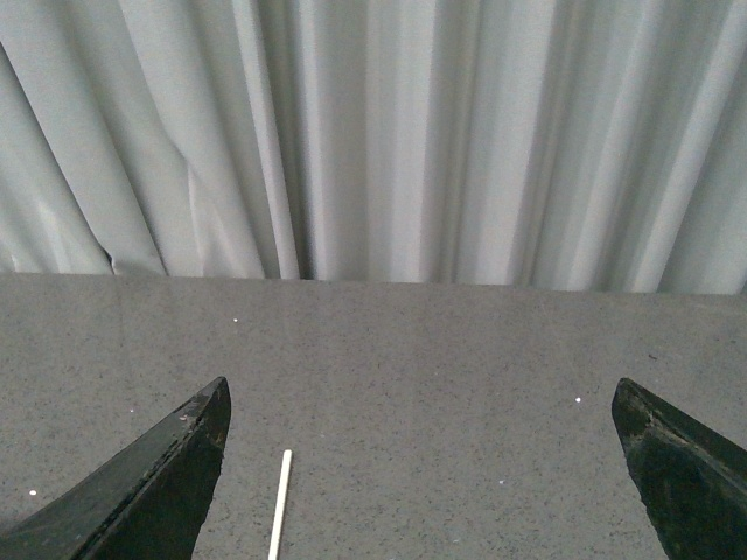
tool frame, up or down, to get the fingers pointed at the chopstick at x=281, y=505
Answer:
down
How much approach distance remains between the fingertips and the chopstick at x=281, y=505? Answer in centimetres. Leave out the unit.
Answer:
16.7
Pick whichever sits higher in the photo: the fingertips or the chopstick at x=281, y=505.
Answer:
The fingertips.
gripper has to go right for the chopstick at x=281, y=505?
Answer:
No.
